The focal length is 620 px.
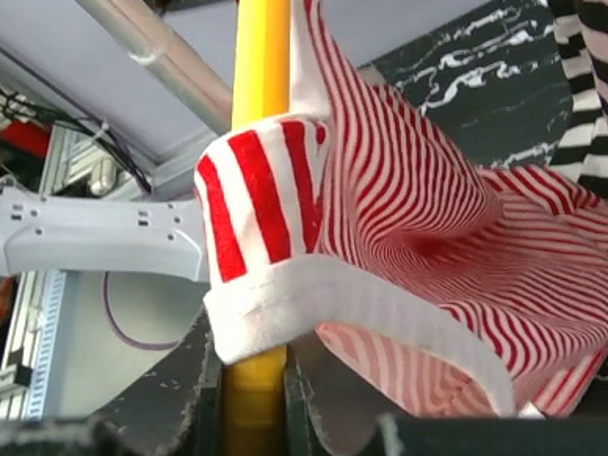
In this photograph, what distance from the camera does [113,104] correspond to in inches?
32.83

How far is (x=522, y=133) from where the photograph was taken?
1.966 feet

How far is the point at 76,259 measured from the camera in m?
0.507

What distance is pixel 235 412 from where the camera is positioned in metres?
0.096

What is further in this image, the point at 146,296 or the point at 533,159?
the point at 146,296

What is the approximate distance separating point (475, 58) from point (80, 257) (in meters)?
0.457

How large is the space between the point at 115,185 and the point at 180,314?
312 mm

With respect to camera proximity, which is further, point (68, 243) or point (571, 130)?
point (571, 130)

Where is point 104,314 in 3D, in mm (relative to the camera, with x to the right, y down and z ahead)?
(-275, 119, 828)

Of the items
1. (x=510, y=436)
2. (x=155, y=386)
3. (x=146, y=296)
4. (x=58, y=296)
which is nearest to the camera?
(x=510, y=436)

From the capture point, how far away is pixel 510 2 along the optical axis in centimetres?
68.1

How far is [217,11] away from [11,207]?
36.4cm

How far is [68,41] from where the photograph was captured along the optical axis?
74.4 cm

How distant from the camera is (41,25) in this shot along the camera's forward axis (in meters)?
0.722

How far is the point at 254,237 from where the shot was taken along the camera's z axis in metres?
0.103

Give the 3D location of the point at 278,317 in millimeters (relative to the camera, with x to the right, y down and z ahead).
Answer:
(-4, 14, 99)

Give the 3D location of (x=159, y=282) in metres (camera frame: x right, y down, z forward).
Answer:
(-0.190, 0.072, 0.794)

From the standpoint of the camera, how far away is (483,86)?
2.132ft

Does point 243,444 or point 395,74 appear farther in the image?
point 395,74

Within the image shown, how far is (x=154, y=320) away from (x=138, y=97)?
304 mm

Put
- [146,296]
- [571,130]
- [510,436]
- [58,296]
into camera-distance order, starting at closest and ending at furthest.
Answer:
[510,436] → [571,130] → [146,296] → [58,296]

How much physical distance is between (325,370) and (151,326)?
70.4 centimetres

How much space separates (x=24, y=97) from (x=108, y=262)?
394 millimetres
